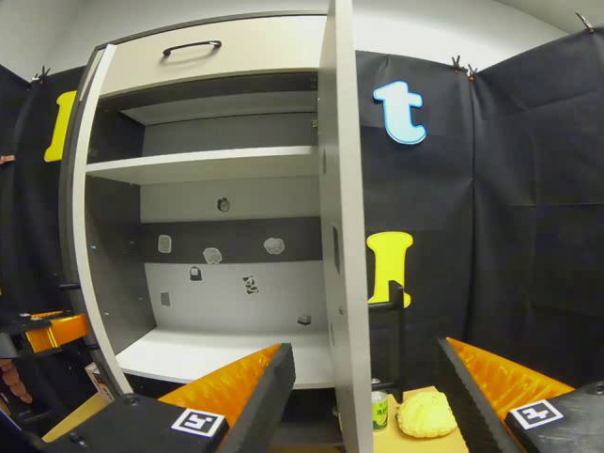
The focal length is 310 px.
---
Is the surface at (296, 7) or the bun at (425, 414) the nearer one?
bun at (425, 414)
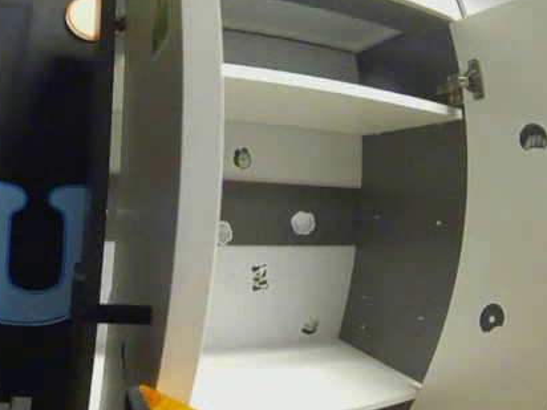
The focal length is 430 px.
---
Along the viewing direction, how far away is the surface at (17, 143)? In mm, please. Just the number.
646
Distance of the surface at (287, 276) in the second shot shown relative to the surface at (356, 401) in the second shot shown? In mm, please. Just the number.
311
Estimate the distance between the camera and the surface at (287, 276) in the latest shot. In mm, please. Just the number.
807
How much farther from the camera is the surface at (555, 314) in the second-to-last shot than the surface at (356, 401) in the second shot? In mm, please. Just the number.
95
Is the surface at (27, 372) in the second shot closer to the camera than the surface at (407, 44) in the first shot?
yep
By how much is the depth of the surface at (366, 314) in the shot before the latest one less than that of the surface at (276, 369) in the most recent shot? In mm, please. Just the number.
485
